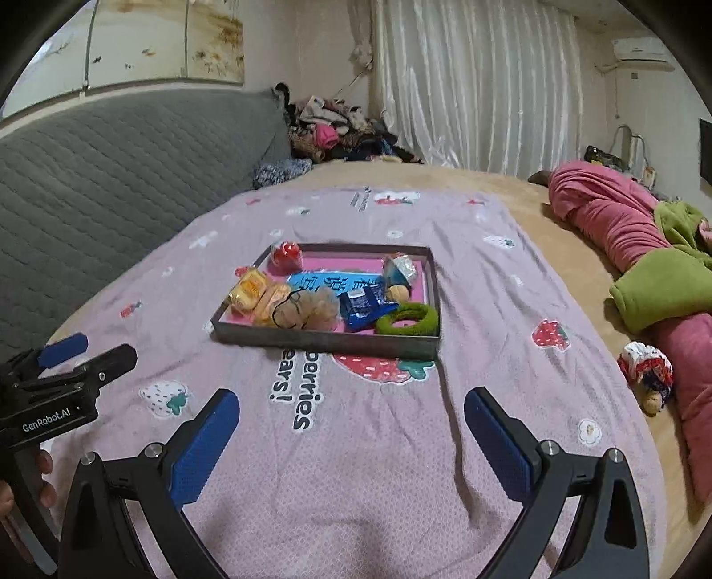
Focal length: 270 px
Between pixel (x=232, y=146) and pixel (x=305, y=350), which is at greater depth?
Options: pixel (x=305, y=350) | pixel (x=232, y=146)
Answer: pixel (x=232, y=146)
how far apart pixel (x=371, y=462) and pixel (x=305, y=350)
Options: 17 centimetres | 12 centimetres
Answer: 17 centimetres
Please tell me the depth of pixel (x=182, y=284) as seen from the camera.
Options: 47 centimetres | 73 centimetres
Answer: 47 centimetres
